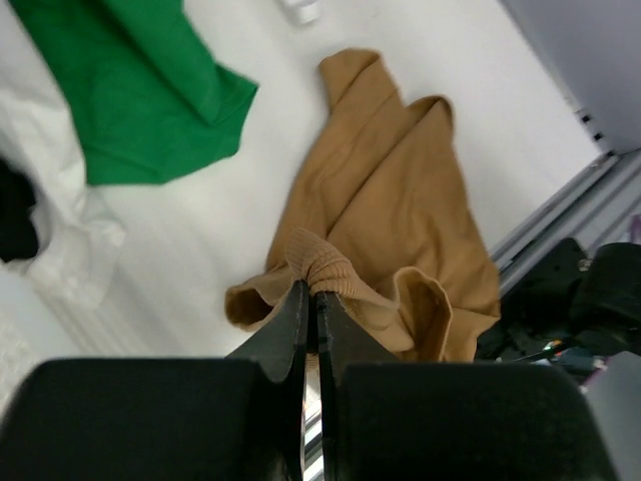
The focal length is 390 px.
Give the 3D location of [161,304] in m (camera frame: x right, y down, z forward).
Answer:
(-0.137, 0.051, 0.331)

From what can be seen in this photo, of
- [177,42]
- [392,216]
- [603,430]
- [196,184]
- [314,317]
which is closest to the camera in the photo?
[314,317]

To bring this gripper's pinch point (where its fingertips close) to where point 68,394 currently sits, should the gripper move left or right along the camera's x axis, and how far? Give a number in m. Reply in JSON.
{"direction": "left", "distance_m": 0.020}

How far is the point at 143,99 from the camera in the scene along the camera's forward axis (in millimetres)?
339

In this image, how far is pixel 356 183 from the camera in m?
0.387

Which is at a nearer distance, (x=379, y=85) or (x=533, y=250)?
(x=379, y=85)

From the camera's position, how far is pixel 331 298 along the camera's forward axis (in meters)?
0.126

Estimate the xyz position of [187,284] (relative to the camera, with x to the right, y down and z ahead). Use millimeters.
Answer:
(-117, 35, 340)

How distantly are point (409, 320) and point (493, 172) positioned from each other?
0.708 feet

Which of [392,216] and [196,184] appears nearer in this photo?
[196,184]

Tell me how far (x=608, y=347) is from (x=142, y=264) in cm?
39.2

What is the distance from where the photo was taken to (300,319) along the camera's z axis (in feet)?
0.344

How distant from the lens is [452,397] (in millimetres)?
33

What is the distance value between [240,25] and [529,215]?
0.386 metres

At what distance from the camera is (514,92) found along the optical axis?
1.597 feet

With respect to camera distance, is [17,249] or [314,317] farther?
[17,249]

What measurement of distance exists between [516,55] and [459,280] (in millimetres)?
320

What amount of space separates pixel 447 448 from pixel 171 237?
344 millimetres

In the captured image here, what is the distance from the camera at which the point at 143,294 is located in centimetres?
32.9

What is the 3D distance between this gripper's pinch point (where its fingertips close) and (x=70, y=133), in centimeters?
22.4

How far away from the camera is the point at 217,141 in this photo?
358mm

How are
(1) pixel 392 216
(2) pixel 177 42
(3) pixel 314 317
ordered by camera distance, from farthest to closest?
(1) pixel 392 216, (2) pixel 177 42, (3) pixel 314 317

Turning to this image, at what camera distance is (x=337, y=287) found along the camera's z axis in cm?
13.8

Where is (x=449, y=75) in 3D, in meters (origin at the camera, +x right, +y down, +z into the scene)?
(0.151, -0.200, 0.462)

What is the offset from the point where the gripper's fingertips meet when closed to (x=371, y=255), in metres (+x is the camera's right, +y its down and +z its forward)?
(0.049, -0.009, 0.228)

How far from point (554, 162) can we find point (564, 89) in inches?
5.10

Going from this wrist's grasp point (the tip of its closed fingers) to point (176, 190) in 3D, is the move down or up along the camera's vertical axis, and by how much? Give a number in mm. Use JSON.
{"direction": "up", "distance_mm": 67}
